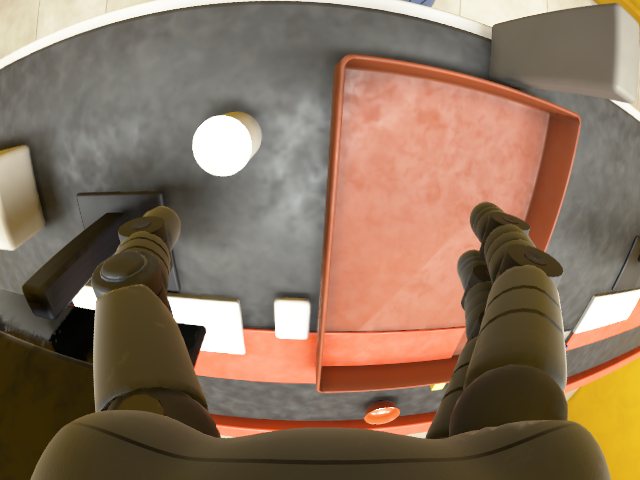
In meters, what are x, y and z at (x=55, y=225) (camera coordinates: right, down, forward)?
(-0.667, -0.037, 0.531)

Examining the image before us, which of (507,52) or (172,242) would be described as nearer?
(172,242)

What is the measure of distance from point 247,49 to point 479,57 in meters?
0.42

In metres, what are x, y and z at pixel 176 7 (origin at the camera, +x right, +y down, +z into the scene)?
(-0.280, -0.453, 0.400)

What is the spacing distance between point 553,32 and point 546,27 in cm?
1.9

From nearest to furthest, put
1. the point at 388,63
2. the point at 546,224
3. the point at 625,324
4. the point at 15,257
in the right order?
the point at 388,63 < the point at 546,224 < the point at 15,257 < the point at 625,324

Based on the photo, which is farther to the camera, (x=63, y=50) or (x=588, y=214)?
(x=588, y=214)

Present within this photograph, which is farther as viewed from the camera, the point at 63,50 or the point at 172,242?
the point at 63,50

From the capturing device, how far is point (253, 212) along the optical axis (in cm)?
55.0

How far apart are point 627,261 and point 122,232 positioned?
1359 mm

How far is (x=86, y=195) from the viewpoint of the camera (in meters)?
0.49

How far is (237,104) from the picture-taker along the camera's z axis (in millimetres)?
455

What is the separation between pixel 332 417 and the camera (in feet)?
3.01

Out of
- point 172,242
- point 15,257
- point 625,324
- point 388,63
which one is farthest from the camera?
point 625,324

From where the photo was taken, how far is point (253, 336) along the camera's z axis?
68.3 cm

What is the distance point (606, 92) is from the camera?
19.8cm

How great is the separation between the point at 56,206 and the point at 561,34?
1.02 meters

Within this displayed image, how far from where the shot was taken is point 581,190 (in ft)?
1.80

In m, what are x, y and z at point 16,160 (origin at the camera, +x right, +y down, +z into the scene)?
(-0.681, -0.179, 0.391)

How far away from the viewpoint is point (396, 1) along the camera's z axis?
42.0 centimetres

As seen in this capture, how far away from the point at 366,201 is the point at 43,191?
0.77m

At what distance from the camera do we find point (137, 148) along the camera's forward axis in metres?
0.47

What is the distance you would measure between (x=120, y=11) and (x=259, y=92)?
0.39 meters
